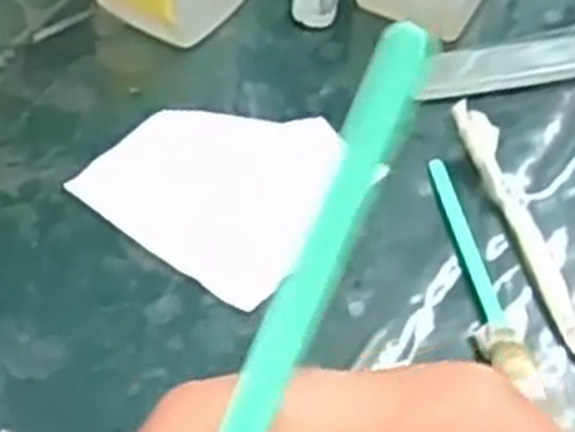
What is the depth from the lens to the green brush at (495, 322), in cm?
40.5
